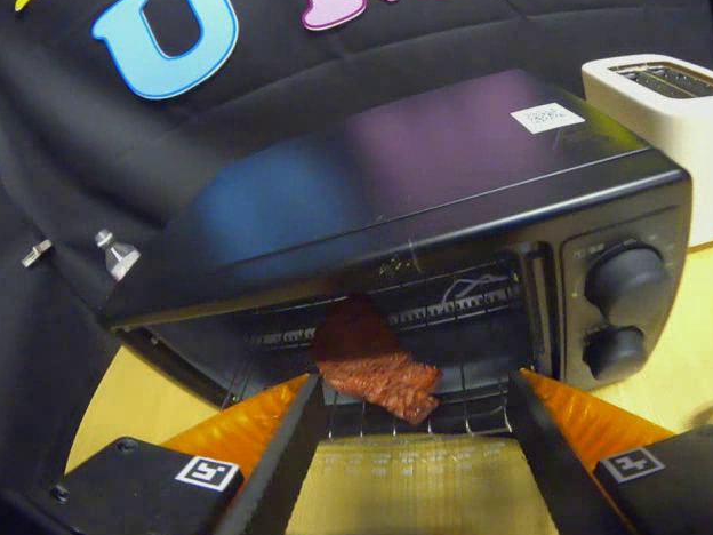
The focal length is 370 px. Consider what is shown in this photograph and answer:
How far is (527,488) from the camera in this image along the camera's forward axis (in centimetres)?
17.9

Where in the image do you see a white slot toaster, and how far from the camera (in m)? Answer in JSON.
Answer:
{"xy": [680, 135], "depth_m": 0.184}

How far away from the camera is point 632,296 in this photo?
111mm

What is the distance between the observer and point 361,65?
56.2 centimetres

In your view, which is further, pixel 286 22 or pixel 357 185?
pixel 286 22

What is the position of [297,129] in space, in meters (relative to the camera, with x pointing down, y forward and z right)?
(-0.291, 0.654, -0.117)

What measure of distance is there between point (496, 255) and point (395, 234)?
0.035m

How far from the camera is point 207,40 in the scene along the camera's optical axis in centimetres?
53.7

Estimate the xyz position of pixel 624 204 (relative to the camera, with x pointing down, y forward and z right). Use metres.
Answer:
(-0.022, 0.098, 0.087)

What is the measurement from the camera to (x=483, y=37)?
494 mm

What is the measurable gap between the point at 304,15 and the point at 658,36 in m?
0.696

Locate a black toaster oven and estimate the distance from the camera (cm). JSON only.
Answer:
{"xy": [409, 181], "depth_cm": 15.5}

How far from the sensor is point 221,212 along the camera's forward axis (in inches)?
9.18

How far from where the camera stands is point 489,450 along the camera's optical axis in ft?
0.697

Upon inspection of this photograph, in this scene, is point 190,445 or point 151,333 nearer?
point 190,445

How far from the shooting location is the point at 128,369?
47.3 cm

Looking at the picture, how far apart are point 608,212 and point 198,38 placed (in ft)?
2.445

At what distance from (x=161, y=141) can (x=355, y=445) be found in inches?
28.66

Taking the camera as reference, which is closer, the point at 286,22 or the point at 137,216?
the point at 286,22
